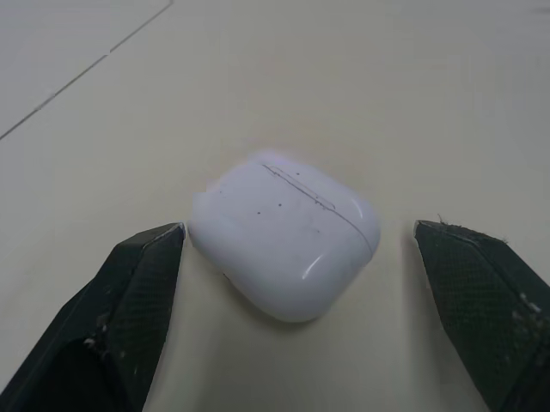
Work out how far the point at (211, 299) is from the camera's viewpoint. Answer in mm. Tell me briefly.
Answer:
The camera is 99 mm from the point at (211, 299).
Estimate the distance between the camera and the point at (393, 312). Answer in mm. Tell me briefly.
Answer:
Depth: 94 mm.
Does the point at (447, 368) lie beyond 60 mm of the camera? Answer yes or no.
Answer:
Yes
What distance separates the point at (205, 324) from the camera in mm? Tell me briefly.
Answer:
Close to 94 mm.
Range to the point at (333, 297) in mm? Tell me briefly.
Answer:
Looks like 84 mm.
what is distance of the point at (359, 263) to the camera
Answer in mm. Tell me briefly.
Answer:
Depth: 86 mm.
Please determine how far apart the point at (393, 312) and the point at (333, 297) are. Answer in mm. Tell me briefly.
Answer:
That's roughly 22 mm.
